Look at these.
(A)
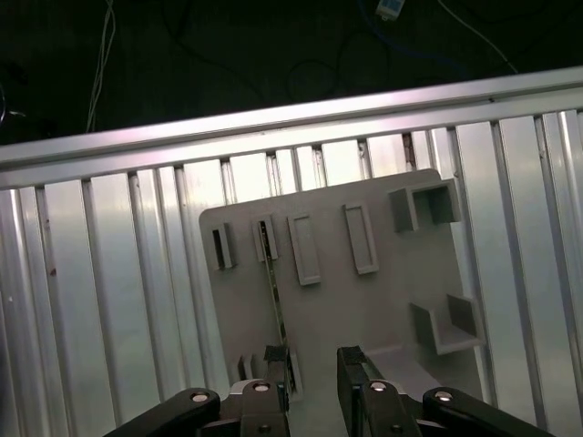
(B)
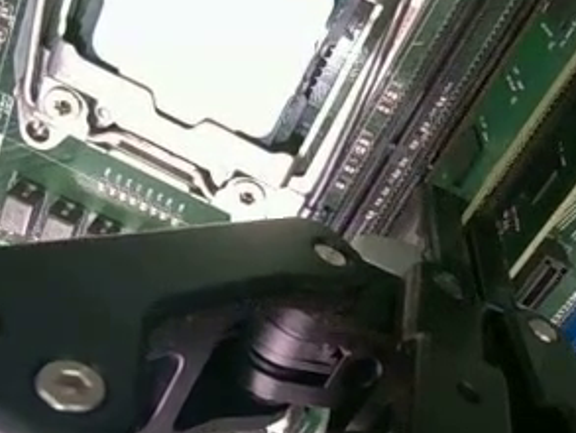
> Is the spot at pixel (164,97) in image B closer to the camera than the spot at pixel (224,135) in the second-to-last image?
yes
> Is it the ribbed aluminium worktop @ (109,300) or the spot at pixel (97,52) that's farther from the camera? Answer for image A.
the spot at pixel (97,52)
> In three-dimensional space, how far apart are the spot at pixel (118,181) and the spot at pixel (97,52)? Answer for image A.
about 1078 mm
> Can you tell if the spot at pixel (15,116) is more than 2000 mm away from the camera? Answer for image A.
no
